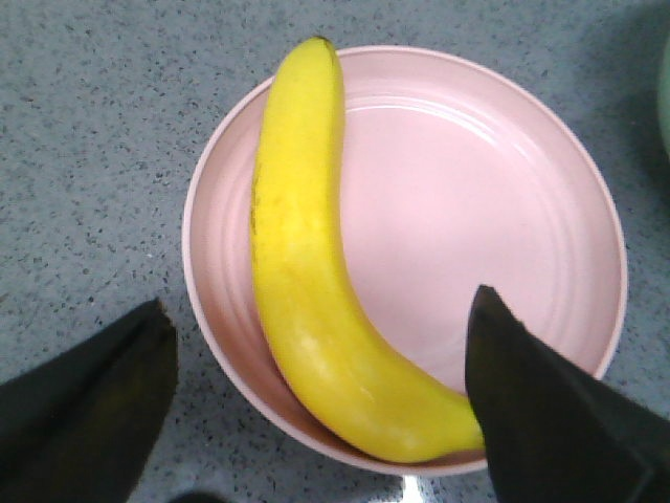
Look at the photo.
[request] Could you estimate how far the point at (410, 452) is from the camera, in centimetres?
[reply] 18.6 centimetres.
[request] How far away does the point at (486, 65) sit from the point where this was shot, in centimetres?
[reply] 29.8 centimetres.
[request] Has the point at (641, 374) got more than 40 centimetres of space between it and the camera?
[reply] No.
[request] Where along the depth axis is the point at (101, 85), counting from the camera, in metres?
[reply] 0.271 metres.
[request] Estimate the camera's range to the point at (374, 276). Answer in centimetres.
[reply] 24.3 centimetres.
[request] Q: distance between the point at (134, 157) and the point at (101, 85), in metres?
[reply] 0.048 metres.
